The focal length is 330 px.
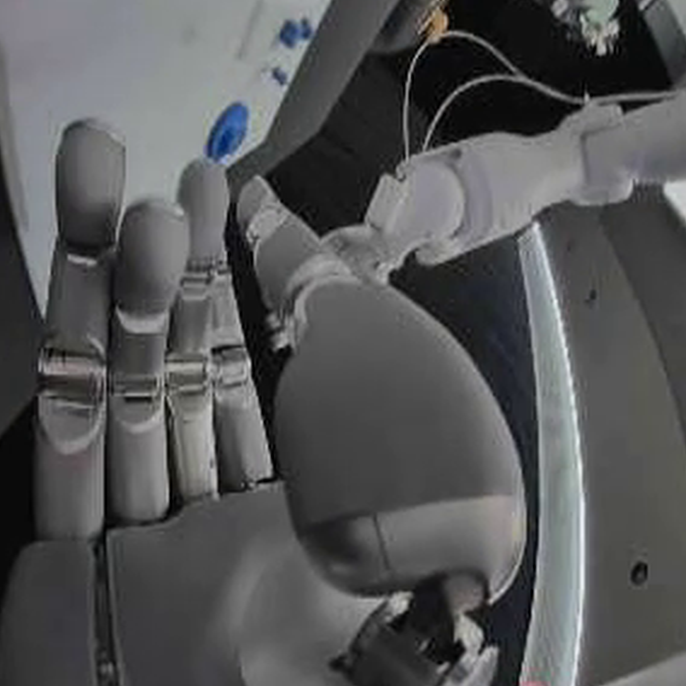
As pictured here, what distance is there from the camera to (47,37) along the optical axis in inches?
2.95

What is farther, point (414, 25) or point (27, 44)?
point (414, 25)

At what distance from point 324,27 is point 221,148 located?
224 mm

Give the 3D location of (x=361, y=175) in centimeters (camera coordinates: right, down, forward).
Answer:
(11.0, -67.5, 156.5)

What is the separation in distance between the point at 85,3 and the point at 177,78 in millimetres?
107

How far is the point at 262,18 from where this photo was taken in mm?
219

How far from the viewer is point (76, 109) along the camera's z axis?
11.9 centimetres

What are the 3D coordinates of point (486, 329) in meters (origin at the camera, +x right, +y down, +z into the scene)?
(0.862, -0.048, 1.880)

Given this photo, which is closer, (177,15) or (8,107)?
(8,107)

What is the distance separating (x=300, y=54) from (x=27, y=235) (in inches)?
14.29

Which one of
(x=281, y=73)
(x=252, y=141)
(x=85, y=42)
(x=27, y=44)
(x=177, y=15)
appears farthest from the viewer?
(x=252, y=141)

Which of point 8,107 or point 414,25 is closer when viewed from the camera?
point 8,107

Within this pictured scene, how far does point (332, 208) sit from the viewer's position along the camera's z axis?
4.298 ft

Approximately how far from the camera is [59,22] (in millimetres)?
76

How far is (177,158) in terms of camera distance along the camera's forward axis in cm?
26.2

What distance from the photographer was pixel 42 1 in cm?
6.1

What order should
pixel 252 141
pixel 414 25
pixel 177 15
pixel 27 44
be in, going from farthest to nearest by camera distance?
pixel 414 25
pixel 252 141
pixel 177 15
pixel 27 44

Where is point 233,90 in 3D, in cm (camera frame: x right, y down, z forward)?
(-10.3, -20.3, 26.9)

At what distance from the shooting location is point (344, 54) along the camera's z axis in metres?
0.535

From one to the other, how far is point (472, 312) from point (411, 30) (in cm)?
125.6

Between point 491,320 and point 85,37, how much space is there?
215.2 cm

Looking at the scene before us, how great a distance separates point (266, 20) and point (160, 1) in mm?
138

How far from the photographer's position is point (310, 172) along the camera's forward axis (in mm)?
1307
